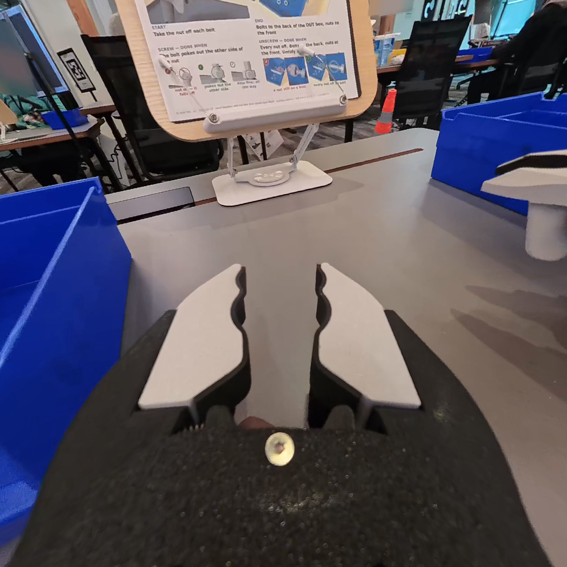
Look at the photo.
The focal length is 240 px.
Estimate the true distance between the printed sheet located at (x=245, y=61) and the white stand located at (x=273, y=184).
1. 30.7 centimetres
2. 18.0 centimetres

2

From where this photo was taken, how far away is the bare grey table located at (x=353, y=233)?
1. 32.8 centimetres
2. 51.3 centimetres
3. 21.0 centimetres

1

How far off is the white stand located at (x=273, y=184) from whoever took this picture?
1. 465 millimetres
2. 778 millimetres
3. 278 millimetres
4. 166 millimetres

1

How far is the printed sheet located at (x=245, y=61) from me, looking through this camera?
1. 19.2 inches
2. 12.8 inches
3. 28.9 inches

2

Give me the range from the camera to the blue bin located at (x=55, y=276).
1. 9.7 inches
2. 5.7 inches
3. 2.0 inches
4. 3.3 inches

2

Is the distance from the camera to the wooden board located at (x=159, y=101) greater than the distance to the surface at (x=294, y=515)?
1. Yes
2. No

1

